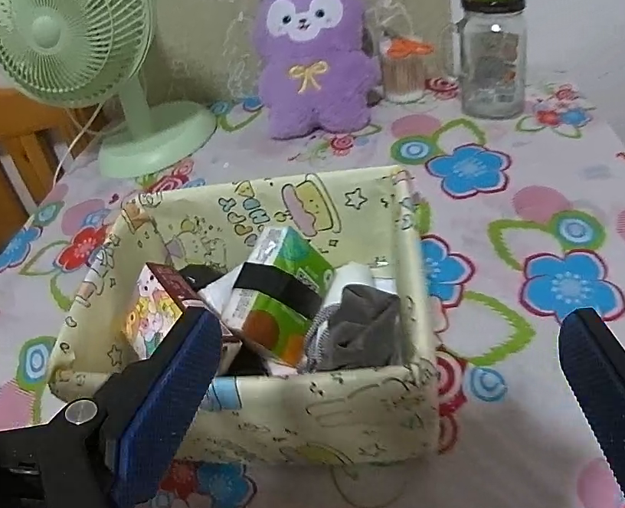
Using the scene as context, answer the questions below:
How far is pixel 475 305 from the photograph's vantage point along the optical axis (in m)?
0.316

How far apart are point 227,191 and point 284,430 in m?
0.161

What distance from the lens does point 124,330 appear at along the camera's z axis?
0.914ft

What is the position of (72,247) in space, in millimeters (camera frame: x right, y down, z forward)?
(-262, 2, 468)

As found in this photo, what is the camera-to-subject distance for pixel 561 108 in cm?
48.5

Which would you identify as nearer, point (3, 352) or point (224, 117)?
point (3, 352)

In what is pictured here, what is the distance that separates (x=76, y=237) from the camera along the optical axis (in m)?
0.479

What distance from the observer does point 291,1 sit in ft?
1.626

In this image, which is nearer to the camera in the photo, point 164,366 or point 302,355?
point 164,366

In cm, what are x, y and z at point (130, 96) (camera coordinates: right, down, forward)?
(-23.7, -18.8, 54.4)

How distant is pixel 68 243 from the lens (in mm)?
476

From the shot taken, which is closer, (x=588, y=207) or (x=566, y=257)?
(x=566, y=257)

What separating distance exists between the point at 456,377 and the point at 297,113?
0.349 metres

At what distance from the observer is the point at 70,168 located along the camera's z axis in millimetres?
608

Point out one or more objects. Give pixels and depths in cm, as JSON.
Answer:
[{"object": "green carton", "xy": [283, 282], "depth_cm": 27.3}, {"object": "flowered cloth", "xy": [547, 213], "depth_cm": 36.5}]

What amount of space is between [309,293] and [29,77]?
0.397 meters

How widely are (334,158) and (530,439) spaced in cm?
34.6

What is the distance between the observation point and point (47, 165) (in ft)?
2.467
